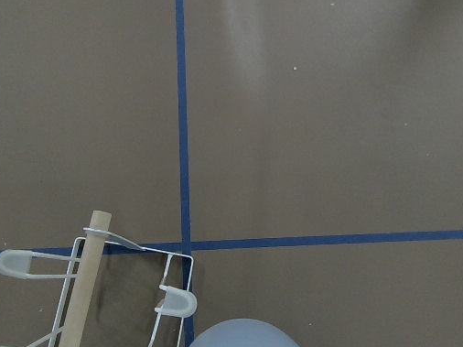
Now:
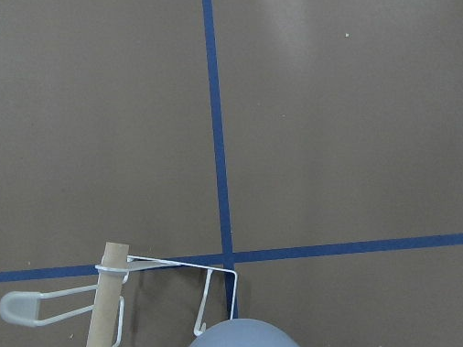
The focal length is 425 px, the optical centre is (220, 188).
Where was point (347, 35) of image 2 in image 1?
[295, 68]
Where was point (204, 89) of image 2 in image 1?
[174, 102]
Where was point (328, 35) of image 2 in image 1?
[279, 66]
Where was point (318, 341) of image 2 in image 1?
[259, 318]
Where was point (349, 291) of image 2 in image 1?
[286, 277]
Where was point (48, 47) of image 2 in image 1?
[37, 54]
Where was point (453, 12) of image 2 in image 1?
[378, 57]
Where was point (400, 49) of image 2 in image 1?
[336, 83]
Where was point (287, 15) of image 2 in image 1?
[247, 47]
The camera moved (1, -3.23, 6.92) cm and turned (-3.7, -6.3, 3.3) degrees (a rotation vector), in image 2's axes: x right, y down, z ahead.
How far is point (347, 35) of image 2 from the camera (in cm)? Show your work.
Same point in image 1: (295, 68)
Lens distortion: small
With the camera's turn undone = (295, 68) rotated by (3.7, 6.3, -3.3) degrees = (338, 29)
Parallax in x = 338 - 347 = -9 px, too small to triangulate
Depth ≈ 42.9 cm
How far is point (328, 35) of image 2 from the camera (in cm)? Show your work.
Same point in image 1: (279, 66)
Lens distortion: small
With the camera's turn undone = (279, 66) rotated by (3.7, 6.3, -3.3) degrees = (321, 28)
Parallax in x = 321 - 328 = -7 px, too small to triangulate
Depth ≈ 43.0 cm
